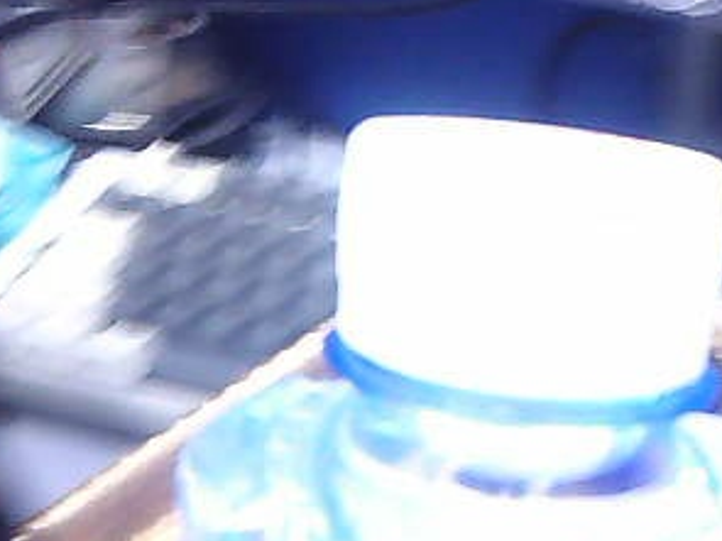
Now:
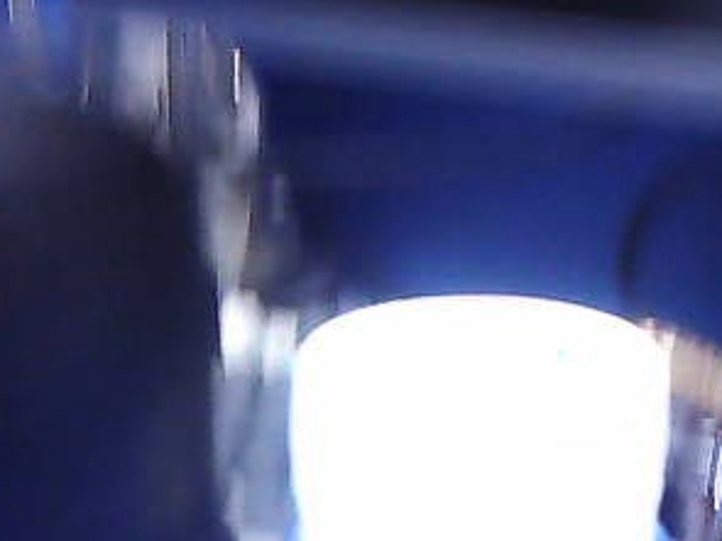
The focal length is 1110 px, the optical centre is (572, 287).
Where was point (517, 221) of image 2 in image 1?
[439, 61]
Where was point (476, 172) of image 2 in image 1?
[397, 10]
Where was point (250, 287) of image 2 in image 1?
[174, 124]
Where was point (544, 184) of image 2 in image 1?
[464, 26]
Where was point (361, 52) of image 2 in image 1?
out of view
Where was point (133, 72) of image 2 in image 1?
out of view
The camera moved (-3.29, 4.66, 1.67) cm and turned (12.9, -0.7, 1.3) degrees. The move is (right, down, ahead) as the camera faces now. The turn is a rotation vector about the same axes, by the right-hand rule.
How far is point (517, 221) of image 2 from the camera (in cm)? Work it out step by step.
In image 1: (439, 61)
Lens distortion: small
Corrected for the turn = (439, 61) rotated by (-12.9, 0.7, -1.3) degrees = (453, 317)
Disparity in y = 317 - 221 = 96 px
Pixels from centre = 317 - 287 = 30 px
Depth = (focal length * move down - pixels from centre * move ahead) / disparity = (1110 * 4.66 - 30 * 1.67) / 96 = (5172.6 - 50.1) / 96 = 5122.5 / 96 = 53.4 cm
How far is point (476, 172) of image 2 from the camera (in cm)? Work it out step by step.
In image 1: (397, 10)
Lens distortion: small
Corrected for the turn = (397, 10) rotated by (-12.9, 0.7, -1.3) degrees = (413, 269)
Disparity in y = 269 - 172 = 97 px
Pixels from centre = 269 - 287 = -18 px
Depth = (focal length * move down - pixels from centre * move ahead) / disparity = (1110 * 4.66 - (-18) * 1.67) / 97 = (5172.6 - (-30.06)) / 97 = 5202.66 / 97 = 53.6 cm
